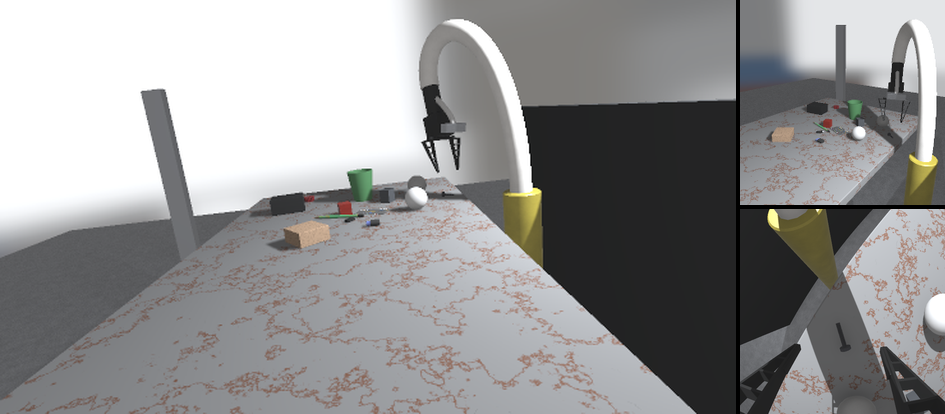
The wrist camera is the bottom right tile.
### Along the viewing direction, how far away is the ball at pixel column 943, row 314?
Roughly 12.5 cm.

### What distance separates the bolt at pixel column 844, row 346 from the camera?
The depth is 16.8 cm.

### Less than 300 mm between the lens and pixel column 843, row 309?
yes

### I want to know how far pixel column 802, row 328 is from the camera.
The depth is 104.4 cm.

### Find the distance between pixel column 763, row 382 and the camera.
107.8 cm or so.

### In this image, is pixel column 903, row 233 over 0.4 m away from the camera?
no

